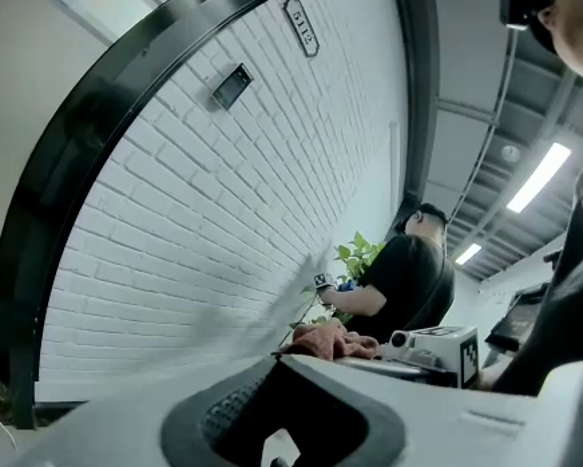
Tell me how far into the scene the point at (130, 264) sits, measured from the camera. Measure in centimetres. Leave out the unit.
49.8
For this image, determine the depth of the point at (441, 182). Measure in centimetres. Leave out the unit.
269.7
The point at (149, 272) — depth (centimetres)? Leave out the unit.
55.5
